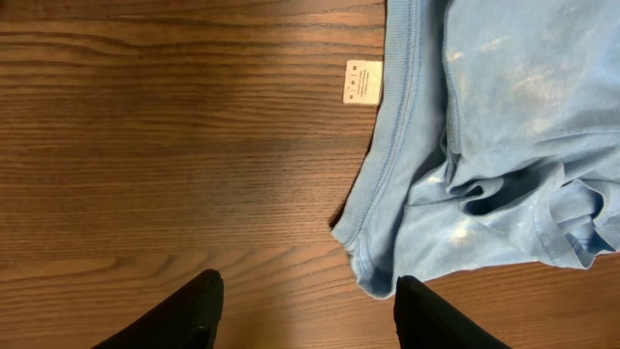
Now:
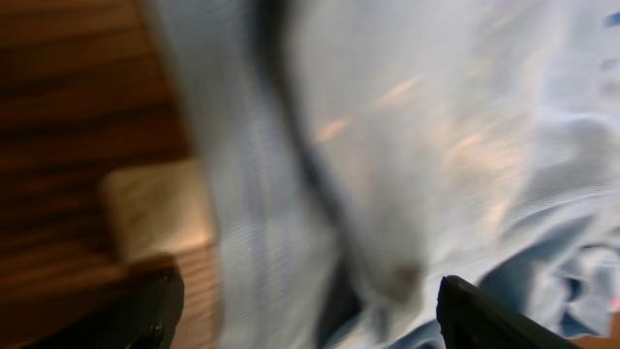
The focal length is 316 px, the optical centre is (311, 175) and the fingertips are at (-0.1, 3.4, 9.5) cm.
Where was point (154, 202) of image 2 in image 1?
[362, 78]
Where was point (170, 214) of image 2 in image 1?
[364, 86]
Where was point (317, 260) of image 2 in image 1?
[426, 131]
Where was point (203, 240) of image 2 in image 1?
[376, 103]
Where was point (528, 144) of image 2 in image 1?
[574, 89]
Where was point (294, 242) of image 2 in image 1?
[416, 117]
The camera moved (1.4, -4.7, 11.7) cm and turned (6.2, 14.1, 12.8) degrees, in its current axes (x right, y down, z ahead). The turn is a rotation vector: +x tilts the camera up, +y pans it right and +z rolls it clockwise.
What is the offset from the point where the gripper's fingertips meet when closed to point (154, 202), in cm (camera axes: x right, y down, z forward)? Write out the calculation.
Same point in image 1: (362, 78)
Lens distortion: small
Without the rotation = (362, 78) rotated by (-6.2, -14.1, -12.8) degrees = (266, 114)
Disparity in x = 266 − 154 = 112 px
Pixels from centre = 266 − 311 = -45 px
Depth = (focal length × move right − pixels from centre × move ahead) ÷ disparity = (316 × 1.4 − (-45) × 11.7) ÷ 112 = (442.4 − (-526.5)) ÷ 112 = 968.9 ÷ 112 = 8.7 cm
Right of the camera = (x − centre x) × depth ÷ focal length = (154 − 311) × 8.7 ÷ 316 = -4.3 cm
Down from the camera = (y − centre y) × depth ÷ focal length = (202 − 175) × 8.7 ÷ 316 = 0.7 cm
From the fingertips = (right, down, depth) − fingertips = (-4.3, 0.7, 8.7) − (-0.1, 3.4, 9.5) = (-4.2, -2.7, -0.8) cm
Between the fingers? no
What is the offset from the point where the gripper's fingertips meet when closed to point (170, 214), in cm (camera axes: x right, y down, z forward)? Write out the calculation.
Same point in image 1: (364, 86)
Lens distortion: small
Without the rotation = (364, 86) rotated by (-6.2, -14.1, -12.8) degrees = (269, 121)
Disparity in x = 269 − 170 = 99 px
Pixels from centre = 269 − 311 = -42 px
Depth = (focal length × move right − pixels from centre × move ahead) ÷ disparity = (316 × 1.4 − (-42) × 11.7) ÷ 99 = (442.4 − (-491.4)) ÷ 99 = 933.8 ÷ 99 = 9.4 cm
Right of the camera = (x − centre x) × depth ÷ focal length = (170 − 311) × 9.4 ÷ 316 = -4.2 cm
Down from the camera = (y − centre y) × depth ÷ focal length = (214 − 175) × 9.4 ÷ 316 = 1.2 cm
From the fingertips = (right, down, depth) − fingertips = (-4.2, 1.2, 9.4) − (-0.1, 3.4, 9.5) = (-4.1, -2.2, -0.1) cm
Between the fingers? no
